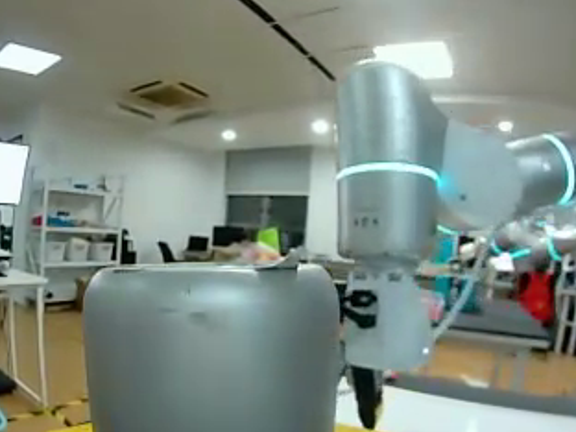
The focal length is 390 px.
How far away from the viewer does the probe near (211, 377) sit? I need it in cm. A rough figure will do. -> ~6 centimeters
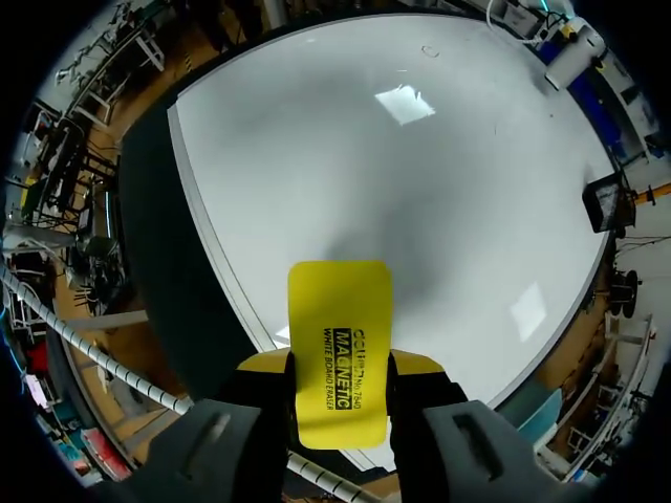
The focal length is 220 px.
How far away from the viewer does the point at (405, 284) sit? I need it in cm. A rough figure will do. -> ~17 centimeters
